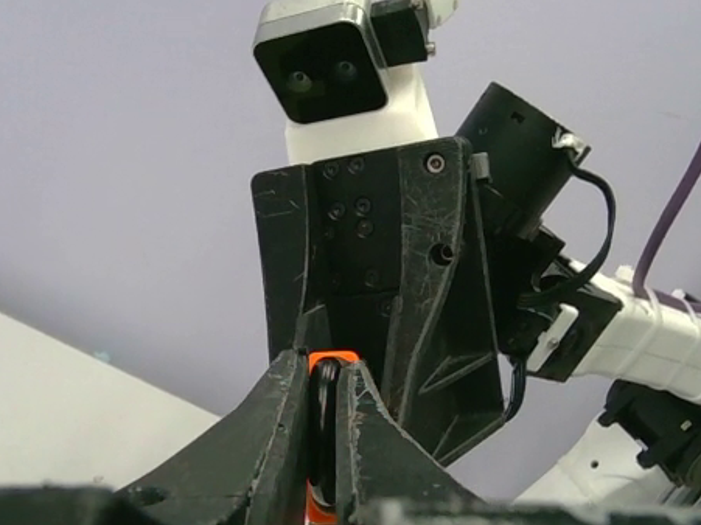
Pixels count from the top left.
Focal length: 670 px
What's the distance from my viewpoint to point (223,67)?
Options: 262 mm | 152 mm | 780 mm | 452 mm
780 mm

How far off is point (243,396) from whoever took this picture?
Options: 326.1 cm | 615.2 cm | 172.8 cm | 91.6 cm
91.6 cm

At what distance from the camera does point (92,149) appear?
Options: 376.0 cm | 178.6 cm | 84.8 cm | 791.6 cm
84.8 cm

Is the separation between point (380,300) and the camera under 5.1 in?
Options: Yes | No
No

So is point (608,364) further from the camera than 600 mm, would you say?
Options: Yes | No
No

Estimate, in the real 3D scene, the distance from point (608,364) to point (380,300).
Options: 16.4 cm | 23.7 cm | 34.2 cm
23.7 cm

